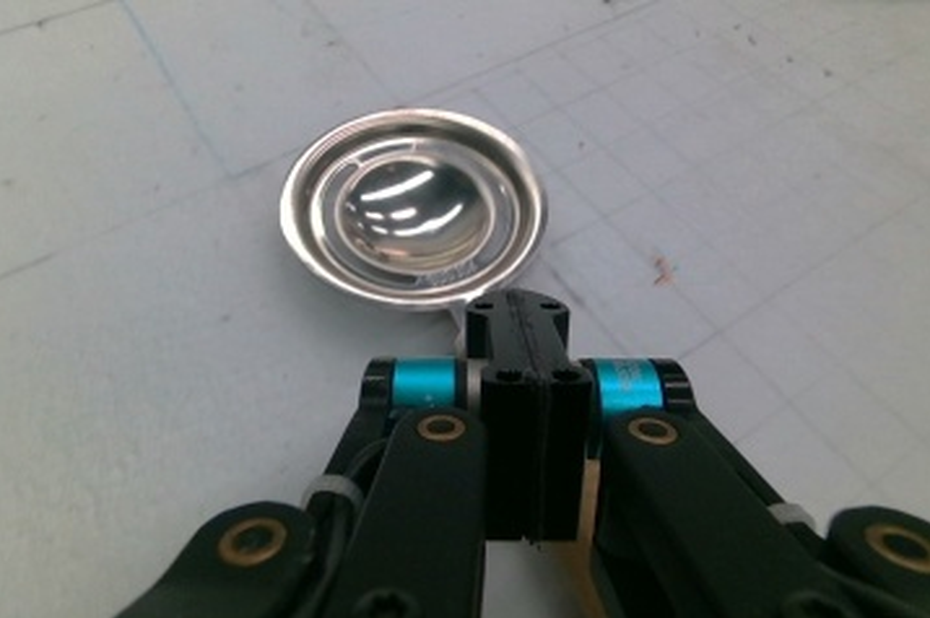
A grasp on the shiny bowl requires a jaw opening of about 7.8 cm.
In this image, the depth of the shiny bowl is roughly 17.5 cm.
